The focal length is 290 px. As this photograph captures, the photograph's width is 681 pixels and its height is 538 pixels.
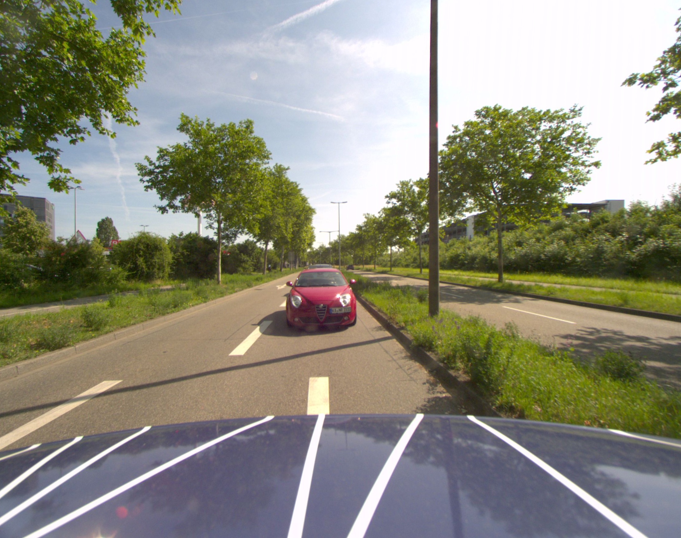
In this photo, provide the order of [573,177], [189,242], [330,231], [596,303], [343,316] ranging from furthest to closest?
[330,231]
[189,242]
[573,177]
[596,303]
[343,316]

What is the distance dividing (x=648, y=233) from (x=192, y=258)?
124 ft

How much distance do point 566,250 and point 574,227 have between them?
18.7 ft

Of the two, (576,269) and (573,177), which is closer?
(573,177)

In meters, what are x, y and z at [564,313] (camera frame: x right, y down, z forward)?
(7.46, 1.51, 10.33)

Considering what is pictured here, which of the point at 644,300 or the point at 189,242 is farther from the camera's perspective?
the point at 189,242

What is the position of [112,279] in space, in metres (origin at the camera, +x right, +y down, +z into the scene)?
(-14.75, 0.67, 17.73)

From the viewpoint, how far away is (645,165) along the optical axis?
9832mm

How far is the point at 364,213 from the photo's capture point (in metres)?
64.9

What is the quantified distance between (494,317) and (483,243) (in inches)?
1624

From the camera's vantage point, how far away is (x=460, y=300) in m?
13.5

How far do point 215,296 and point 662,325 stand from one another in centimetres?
1586

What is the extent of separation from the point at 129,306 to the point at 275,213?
1984 centimetres

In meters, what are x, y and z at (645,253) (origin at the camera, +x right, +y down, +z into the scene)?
(20.43, -1.03, 21.04)

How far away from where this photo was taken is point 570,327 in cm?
816

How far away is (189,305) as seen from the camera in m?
10.7

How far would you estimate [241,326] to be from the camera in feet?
26.0

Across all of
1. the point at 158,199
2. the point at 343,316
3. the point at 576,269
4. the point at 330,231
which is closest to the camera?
the point at 343,316

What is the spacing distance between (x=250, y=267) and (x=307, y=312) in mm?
48628

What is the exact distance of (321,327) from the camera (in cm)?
652

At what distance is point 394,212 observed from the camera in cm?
3457

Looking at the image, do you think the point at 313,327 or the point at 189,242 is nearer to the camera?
the point at 313,327

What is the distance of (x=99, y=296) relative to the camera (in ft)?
50.0
